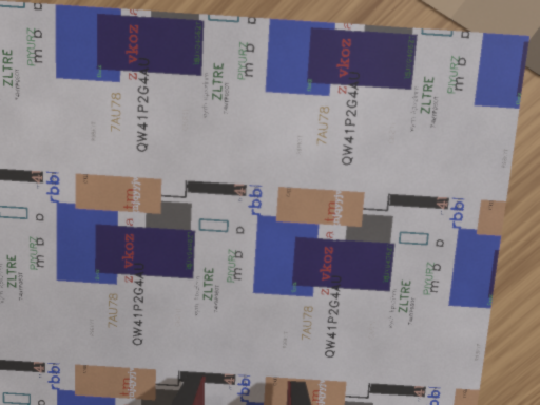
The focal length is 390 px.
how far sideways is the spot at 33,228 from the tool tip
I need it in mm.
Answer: left by 87
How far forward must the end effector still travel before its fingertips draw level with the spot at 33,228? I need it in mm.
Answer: 13
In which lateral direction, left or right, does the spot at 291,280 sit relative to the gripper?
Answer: right
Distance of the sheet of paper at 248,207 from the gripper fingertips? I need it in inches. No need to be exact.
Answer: 3
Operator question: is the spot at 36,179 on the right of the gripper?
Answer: No
